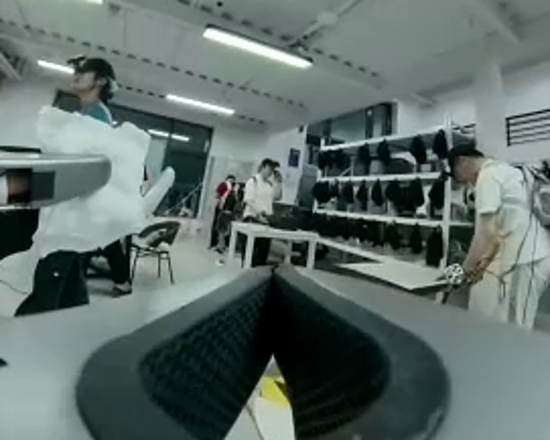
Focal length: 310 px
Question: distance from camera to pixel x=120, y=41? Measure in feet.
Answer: Depth: 11.4 ft.

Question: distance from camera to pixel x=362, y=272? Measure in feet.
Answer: Depth: 6.7 ft.

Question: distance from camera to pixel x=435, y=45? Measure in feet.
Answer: Depth: 8.8 ft.

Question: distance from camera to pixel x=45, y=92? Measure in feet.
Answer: Depth: 14.6 ft.

